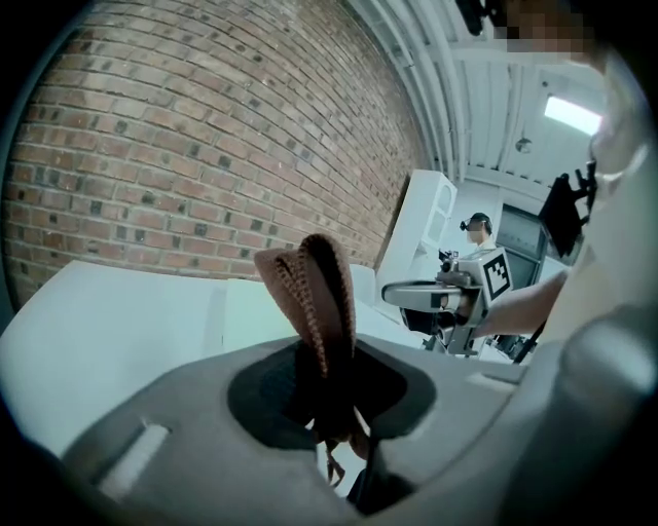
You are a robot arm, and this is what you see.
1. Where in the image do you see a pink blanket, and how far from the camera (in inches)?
not visible
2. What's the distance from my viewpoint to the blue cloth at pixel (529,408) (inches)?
not found
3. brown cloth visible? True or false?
true
